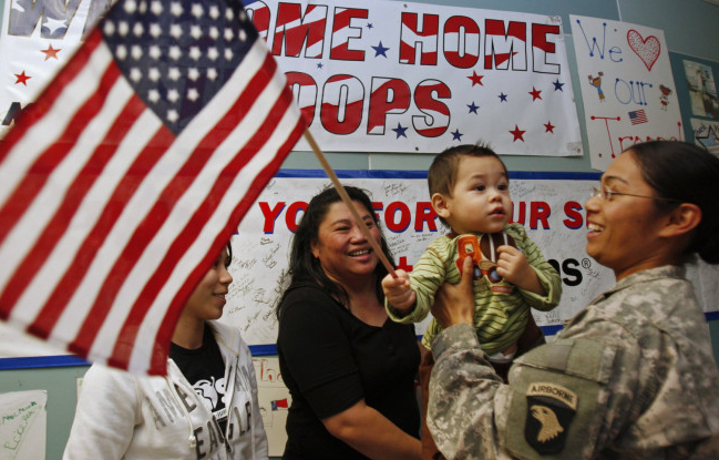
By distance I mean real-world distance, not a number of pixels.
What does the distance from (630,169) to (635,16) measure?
2.66 m

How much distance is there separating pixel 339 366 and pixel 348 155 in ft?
4.30

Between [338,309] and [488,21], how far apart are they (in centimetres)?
206

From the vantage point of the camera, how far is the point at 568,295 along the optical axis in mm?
2700

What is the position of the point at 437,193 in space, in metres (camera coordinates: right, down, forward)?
(0.26, -0.12, 1.60)

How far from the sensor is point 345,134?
2476 millimetres

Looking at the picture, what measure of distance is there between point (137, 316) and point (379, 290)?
1051mm

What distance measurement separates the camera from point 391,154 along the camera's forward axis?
8.34 feet

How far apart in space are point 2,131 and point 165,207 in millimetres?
1779

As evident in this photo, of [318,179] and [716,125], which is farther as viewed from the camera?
[716,125]

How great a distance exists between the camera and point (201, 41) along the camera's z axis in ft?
2.98

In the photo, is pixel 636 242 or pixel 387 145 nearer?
pixel 636 242

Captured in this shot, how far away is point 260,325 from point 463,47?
73.1 inches

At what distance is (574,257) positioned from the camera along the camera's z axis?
2.75 m

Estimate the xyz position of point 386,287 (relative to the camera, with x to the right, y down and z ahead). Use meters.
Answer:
(0.07, 0.15, 1.26)

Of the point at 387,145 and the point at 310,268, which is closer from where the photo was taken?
the point at 310,268

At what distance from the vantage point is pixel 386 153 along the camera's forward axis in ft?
8.32

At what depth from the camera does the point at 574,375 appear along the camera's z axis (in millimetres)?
879

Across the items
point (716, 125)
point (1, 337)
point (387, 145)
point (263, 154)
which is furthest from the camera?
point (716, 125)

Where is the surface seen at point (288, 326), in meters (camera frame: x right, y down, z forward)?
(-0.22, 0.30, 1.49)

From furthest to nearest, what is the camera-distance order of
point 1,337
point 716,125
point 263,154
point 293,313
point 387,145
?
1. point 716,125
2. point 387,145
3. point 1,337
4. point 293,313
5. point 263,154

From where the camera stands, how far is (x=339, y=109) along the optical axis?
2.49m

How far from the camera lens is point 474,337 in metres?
1.15
